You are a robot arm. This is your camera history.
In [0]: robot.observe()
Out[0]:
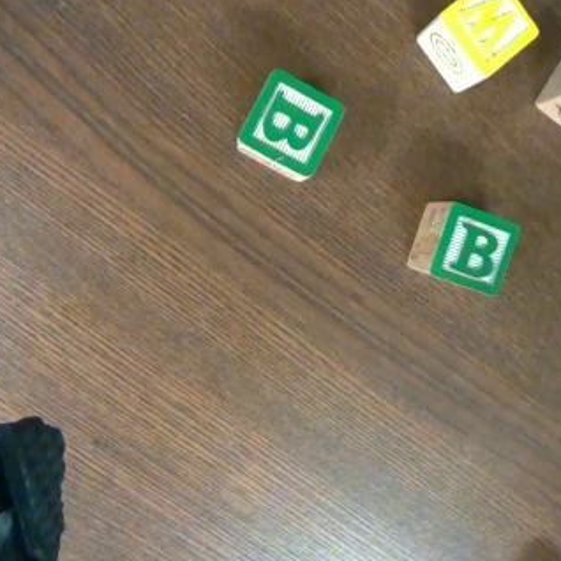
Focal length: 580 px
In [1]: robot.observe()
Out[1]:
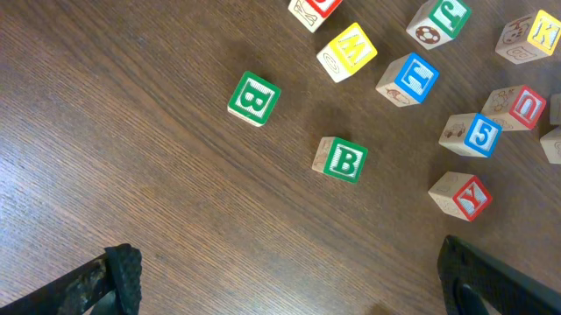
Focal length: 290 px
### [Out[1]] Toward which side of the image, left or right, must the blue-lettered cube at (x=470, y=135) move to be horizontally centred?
Left

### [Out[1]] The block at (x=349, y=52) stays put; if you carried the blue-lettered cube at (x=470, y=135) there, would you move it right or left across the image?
Left

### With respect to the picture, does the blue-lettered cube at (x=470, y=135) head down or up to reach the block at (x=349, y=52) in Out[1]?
Up

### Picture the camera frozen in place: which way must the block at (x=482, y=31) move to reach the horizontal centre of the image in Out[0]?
Left

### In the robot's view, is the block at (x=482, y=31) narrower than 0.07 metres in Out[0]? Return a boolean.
True

